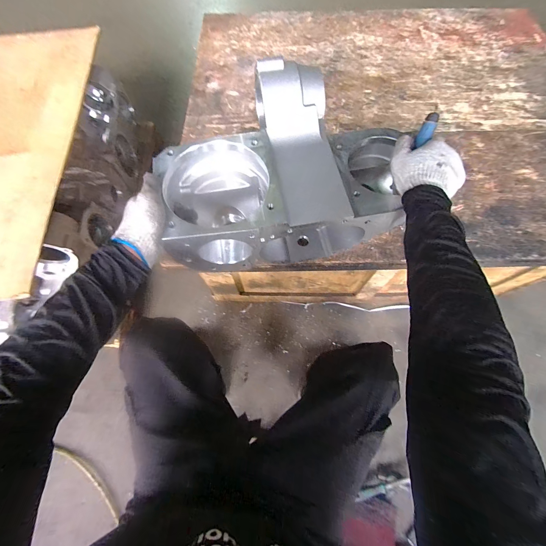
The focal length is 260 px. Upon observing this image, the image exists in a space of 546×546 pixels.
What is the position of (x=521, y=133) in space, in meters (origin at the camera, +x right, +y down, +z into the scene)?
(0.608, -0.340, 0.634)

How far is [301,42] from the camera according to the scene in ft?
2.608

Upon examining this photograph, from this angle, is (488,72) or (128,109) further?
(128,109)

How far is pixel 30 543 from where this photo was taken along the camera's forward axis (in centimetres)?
71.5

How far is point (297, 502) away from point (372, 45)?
1142 mm

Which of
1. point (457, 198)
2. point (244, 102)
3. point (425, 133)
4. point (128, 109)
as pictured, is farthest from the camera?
point (128, 109)

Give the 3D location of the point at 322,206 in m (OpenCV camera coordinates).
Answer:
(0.076, -0.100, 0.394)

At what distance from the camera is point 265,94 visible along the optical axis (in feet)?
1.375

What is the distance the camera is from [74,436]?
85.8cm

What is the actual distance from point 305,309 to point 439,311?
0.681m

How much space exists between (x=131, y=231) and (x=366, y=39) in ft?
3.035

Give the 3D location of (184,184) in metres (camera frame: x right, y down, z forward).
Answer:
(-0.155, -0.155, 0.453)

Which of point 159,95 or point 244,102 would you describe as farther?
point 159,95

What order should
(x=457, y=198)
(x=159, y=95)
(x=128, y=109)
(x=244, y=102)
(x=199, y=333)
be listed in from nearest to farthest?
(x=457, y=198) → (x=244, y=102) → (x=199, y=333) → (x=128, y=109) → (x=159, y=95)

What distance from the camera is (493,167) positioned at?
0.599 metres

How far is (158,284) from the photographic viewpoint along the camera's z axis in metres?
1.044

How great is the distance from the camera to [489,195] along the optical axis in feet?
1.851

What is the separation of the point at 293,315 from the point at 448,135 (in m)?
0.688

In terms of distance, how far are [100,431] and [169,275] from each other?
571 mm

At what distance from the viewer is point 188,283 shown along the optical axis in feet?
3.337

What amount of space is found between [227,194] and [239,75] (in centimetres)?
48.8

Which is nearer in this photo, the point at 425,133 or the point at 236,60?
the point at 425,133

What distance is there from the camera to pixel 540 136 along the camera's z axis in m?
0.633
